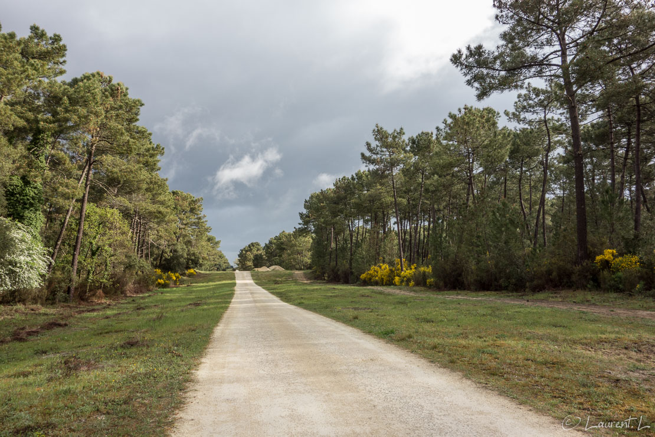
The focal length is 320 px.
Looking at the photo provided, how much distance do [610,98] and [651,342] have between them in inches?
548

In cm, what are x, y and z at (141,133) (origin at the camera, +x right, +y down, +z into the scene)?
(-1544, -702, 2686)

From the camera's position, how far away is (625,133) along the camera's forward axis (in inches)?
916

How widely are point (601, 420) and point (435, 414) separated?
1.78m

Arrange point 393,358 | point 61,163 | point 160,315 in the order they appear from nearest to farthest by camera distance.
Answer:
point 393,358 < point 160,315 < point 61,163

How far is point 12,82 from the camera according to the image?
17.3 meters

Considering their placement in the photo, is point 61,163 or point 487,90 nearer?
point 487,90

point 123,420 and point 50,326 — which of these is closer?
point 123,420

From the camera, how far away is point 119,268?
26438 millimetres

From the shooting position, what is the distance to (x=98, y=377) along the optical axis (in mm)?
5484

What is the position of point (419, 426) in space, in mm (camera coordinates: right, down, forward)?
(970, 2178, 3400)

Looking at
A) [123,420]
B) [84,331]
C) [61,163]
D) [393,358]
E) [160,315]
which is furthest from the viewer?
[61,163]

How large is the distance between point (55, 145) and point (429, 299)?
2760 cm

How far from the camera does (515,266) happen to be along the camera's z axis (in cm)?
1912

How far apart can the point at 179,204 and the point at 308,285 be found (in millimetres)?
31220

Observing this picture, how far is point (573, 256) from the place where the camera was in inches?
662

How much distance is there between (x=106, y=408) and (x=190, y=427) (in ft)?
4.76

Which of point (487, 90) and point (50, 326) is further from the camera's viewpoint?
point (487, 90)

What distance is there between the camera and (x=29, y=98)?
67.2 ft

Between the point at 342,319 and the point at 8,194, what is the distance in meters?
20.8

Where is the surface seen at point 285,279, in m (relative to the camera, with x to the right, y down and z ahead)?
(-7.42, 10.74, 56.97)

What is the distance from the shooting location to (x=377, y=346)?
7434 millimetres

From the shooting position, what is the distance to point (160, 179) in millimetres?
34906
